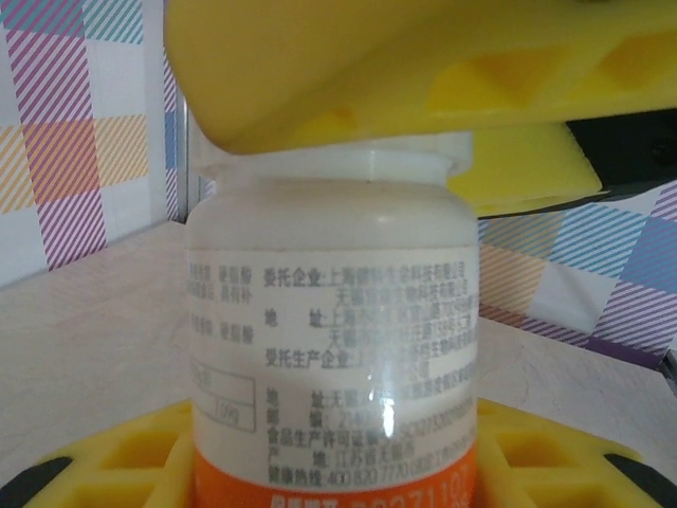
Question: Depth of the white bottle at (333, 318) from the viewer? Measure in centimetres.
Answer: 4.9 centimetres

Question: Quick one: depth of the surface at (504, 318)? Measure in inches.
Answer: 23.7 inches

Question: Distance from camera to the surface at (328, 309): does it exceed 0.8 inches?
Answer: yes

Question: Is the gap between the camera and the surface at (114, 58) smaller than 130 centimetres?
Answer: yes

